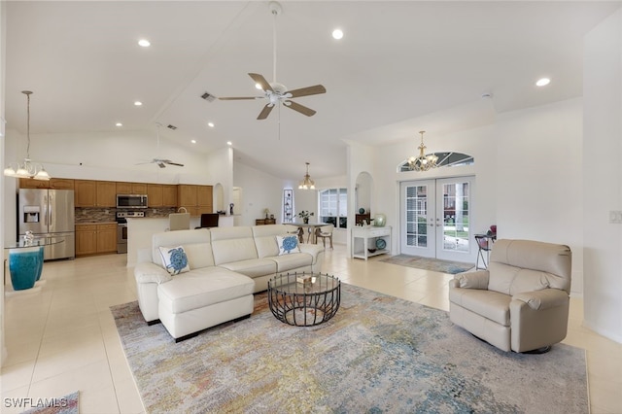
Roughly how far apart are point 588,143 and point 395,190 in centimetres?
412

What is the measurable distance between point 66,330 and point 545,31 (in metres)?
5.93

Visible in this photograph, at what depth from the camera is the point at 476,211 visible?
5.61 metres

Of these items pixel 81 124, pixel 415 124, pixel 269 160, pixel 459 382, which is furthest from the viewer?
pixel 269 160

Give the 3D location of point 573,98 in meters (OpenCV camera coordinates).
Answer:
(3.87, -1.59, 3.85)

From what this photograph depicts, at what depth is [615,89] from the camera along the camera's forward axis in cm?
259

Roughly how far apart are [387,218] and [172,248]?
531cm

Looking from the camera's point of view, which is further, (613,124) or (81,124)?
(81,124)

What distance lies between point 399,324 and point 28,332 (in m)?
4.00

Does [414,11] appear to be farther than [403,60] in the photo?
No

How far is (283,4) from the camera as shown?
279 cm

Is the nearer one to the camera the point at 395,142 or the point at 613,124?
the point at 613,124

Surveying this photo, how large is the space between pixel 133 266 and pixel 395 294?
213 inches

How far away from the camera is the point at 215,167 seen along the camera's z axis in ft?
29.8

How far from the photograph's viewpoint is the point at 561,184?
399cm

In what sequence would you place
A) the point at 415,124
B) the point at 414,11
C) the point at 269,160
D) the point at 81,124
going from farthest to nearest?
the point at 269,160 → the point at 81,124 → the point at 415,124 → the point at 414,11

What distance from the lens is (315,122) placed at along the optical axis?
18.9 feet

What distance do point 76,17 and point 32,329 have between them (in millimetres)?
3316

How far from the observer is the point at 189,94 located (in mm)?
5312

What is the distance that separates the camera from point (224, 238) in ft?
13.7

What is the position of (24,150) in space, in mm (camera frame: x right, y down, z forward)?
(-6819, -1355, 6234)

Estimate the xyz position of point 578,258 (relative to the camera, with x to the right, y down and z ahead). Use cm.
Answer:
(400, 78, 391)

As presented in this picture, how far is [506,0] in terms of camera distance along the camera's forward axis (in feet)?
7.74
